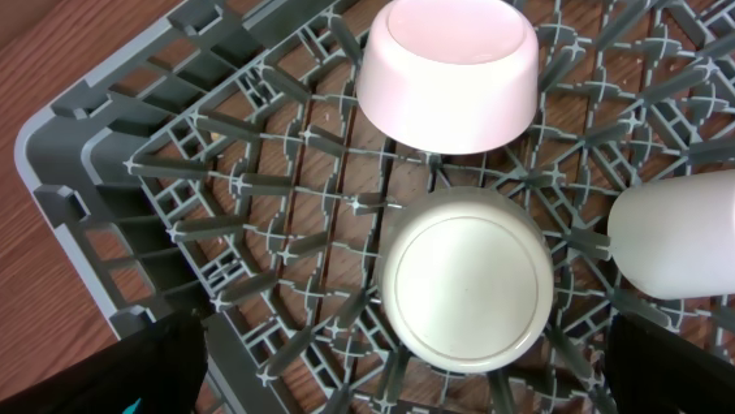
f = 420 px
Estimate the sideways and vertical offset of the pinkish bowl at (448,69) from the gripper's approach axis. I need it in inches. right: 0.8; up: 1.2
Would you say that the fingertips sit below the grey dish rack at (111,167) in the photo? yes
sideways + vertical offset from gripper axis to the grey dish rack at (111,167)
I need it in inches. left: 8.9; down: 2.1
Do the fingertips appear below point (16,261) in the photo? yes
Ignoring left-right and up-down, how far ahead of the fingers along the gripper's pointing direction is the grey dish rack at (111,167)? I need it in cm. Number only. 22.1
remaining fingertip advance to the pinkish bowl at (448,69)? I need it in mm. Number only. 150
